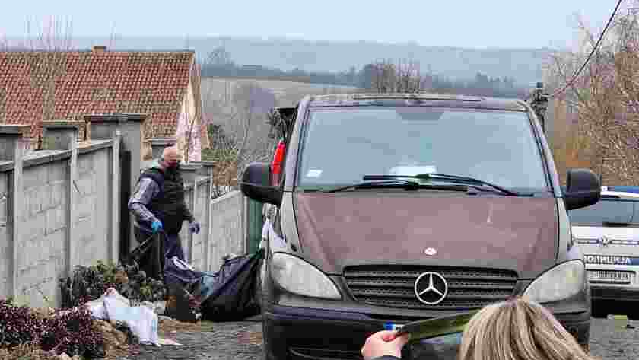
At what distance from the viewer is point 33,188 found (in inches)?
424

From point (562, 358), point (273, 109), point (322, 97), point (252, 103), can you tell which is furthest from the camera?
point (252, 103)

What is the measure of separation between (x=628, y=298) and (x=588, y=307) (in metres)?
6.51

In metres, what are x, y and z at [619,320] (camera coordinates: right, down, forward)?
(3.04, 1.43, 12.66)

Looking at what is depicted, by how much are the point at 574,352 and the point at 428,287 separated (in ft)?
14.3

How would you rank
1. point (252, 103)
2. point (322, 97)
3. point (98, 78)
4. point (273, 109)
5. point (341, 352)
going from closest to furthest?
point (341, 352) → point (322, 97) → point (273, 109) → point (98, 78) → point (252, 103)

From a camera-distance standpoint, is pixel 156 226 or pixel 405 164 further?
pixel 156 226

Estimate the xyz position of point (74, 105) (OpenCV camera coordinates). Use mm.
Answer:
(-9698, -2956, 49107)

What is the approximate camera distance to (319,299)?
23.3 ft

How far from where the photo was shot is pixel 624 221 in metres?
13.9

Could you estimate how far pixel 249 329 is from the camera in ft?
36.9

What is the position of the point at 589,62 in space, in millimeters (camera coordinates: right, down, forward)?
(11934, -5205, 55030)

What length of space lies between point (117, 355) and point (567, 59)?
189 feet

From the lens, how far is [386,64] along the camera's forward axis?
65.2 meters

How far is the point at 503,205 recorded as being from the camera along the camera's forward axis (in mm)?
7701

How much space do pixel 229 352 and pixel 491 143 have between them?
114 inches

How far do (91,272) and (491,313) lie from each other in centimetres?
1013

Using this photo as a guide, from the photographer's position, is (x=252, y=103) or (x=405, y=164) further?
(x=252, y=103)

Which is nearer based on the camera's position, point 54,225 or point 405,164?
point 405,164

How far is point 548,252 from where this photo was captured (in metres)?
7.32

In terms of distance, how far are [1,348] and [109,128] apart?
5.77 m

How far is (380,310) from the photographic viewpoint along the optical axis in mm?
7034

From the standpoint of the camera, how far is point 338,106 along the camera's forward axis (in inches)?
345
